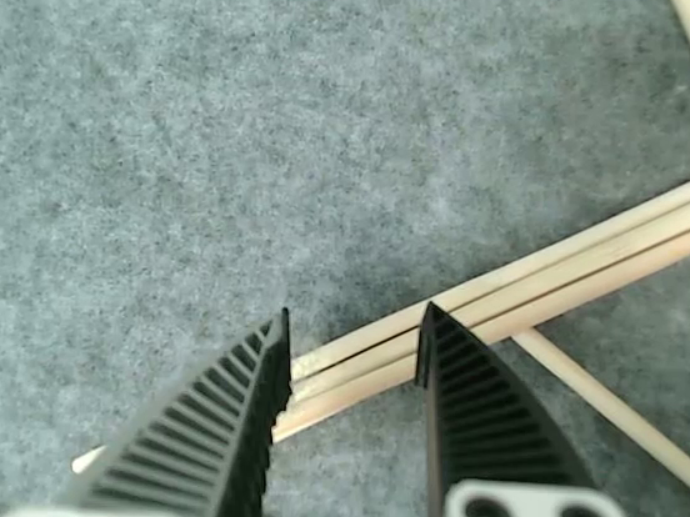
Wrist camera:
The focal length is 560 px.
Input: Measure the surface at <91, 335> to the surface at <626, 144>, straight line. Report lengths in cm.
Output: 15.8
Input: Compute the depth of the surface at <91, 335> in camera coordinates. Report lengths in cm.
Output: 16.1
Input: From the camera's point of view, is the surface at <626, 144> more than 26 centimeters away? (yes/no)
Output: no
Input: Please determine how far apart the surface at <153, 282> and the surface at <211, 239> are. Report lengths in cm.
Output: 2.1
Input: How far does the surface at <406, 351> sit from the surface at <411, 14>? Report lengths in cm.
Output: 9.5
Input: Is the surface at <153, 282> in excess of 6.6 centimeters from the lens? (yes/no)
Output: yes
Input: Range to the surface at <626, 85>? Report lengths in cm.
Output: 15.6
Input: Is the surface at <211, 239> in excess of 30 centimeters from the lens? (yes/no)
Output: no
